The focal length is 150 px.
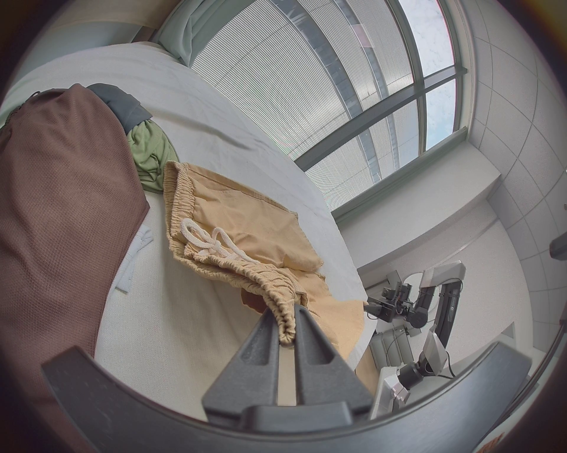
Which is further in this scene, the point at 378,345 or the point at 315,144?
the point at 378,345

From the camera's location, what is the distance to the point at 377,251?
184.2 cm

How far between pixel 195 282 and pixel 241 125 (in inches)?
29.95

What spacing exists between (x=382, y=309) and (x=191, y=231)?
0.503 meters

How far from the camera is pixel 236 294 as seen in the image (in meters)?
0.232

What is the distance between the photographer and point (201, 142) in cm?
34.0

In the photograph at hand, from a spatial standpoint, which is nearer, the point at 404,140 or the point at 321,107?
the point at 321,107

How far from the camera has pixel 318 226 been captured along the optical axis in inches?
32.14

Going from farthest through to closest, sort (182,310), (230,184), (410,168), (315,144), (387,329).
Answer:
(387,329), (410,168), (315,144), (230,184), (182,310)

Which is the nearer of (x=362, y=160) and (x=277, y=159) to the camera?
(x=277, y=159)

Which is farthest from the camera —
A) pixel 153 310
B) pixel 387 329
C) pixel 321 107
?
pixel 387 329

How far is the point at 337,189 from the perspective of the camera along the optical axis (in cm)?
186.4

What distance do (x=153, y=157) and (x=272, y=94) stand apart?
1138 millimetres

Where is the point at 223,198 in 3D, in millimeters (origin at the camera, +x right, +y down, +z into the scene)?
(-124, -57, 300)

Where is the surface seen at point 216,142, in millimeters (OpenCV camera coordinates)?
(-199, -249, 396)

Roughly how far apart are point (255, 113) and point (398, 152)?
1785 mm

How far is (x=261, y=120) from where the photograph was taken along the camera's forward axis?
3.483 ft

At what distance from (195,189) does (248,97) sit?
3.681 ft

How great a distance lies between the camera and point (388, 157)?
1.598m

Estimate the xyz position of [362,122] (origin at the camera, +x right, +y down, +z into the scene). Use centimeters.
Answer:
(74.2, -97.8, 116.8)

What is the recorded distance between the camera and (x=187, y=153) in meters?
0.283

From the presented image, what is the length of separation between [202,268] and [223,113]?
0.727m

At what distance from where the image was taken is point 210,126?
0.405 m
